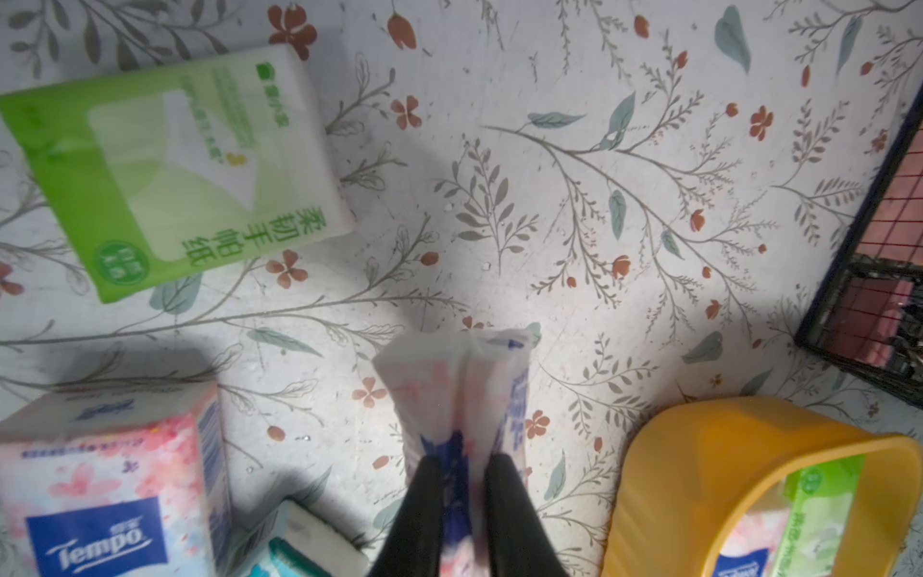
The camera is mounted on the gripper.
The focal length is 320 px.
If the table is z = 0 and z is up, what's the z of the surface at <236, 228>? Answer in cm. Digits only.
2.9
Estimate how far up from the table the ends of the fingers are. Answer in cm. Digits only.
6.4
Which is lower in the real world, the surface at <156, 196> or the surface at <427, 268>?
surface at <427, 268>
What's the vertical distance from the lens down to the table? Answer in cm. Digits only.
14.2
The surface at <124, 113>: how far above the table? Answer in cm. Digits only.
2.9
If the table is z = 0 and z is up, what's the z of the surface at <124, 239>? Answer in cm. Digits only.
2.9
